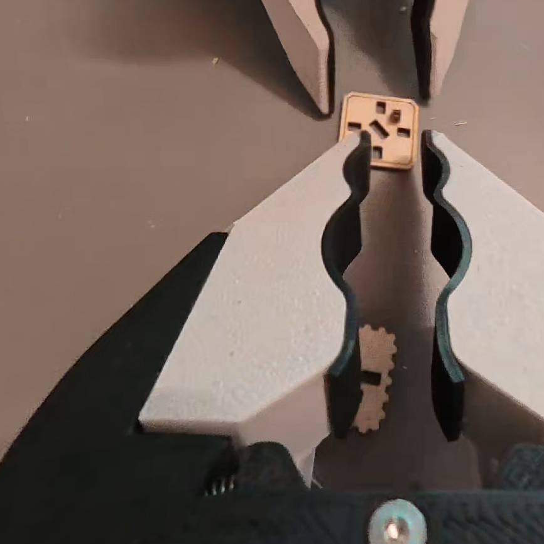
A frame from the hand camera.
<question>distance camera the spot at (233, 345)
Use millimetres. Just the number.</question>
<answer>79</answer>
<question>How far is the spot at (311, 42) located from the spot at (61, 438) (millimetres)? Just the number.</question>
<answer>114</answer>
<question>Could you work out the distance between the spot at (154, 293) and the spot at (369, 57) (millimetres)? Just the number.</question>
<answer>119</answer>
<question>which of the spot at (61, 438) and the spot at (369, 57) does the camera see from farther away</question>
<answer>spot at (369, 57)</answer>
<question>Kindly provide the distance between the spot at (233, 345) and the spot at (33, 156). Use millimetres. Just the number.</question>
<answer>120</answer>
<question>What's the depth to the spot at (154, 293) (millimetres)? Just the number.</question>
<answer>90</answer>
